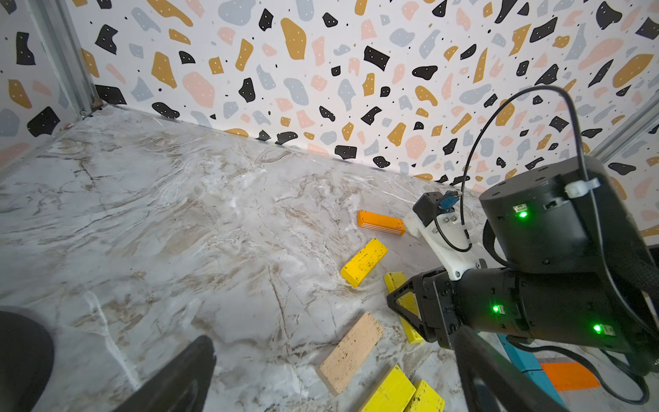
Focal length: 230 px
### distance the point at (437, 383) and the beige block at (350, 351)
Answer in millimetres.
113

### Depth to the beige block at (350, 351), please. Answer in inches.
9.8

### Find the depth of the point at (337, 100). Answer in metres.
0.491

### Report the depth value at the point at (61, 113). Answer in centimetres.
41.2

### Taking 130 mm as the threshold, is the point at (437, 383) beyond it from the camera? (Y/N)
Y

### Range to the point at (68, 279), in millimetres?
233

